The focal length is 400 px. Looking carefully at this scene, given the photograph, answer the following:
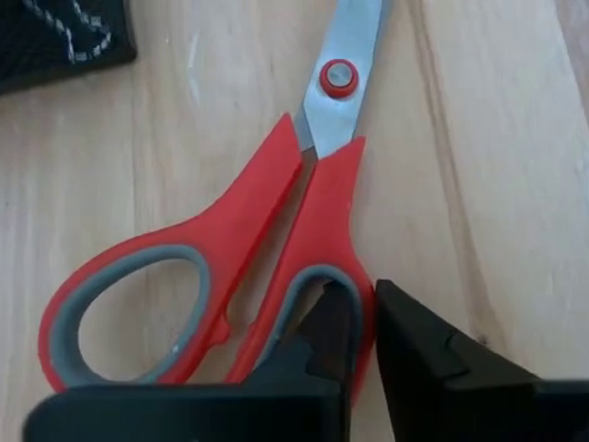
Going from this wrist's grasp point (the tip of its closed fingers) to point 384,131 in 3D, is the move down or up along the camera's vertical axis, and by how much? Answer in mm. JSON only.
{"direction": "up", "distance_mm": 47}

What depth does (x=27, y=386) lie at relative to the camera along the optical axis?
11.3cm

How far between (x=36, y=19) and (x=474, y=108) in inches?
5.43

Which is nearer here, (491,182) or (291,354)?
(291,354)

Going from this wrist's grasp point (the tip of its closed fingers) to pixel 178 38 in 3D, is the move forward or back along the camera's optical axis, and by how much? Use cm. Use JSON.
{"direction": "forward", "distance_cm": 2.2}

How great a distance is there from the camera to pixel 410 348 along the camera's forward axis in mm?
68

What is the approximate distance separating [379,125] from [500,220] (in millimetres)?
44

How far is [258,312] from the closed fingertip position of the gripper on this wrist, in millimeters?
27

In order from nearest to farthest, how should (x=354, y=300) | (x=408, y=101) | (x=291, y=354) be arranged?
(x=291, y=354)
(x=354, y=300)
(x=408, y=101)

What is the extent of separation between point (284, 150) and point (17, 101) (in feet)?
0.294

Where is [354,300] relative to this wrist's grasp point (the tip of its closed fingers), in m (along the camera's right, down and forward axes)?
(-0.002, -0.001, -0.011)

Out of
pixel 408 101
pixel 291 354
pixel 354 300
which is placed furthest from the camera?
pixel 408 101

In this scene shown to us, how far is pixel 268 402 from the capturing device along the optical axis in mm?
34

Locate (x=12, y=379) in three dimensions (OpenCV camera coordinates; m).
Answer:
(-0.078, 0.044, 0.113)

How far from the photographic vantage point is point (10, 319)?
4.60 inches

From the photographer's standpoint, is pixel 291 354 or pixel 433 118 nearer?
pixel 291 354

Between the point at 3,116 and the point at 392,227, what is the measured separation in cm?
12.6

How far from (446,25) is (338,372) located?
0.372 ft

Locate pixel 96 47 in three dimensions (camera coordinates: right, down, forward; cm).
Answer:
(-6.1, -5.3, 12.6)

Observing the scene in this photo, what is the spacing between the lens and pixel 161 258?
105mm

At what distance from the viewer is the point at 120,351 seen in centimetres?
11.2

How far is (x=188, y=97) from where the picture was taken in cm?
12.6

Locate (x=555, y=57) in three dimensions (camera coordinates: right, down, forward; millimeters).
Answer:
(80, -50, 117)

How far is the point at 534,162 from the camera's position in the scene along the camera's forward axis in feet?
0.364

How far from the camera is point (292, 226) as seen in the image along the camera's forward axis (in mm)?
105

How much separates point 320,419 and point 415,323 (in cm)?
4.6

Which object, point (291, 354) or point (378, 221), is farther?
point (378, 221)
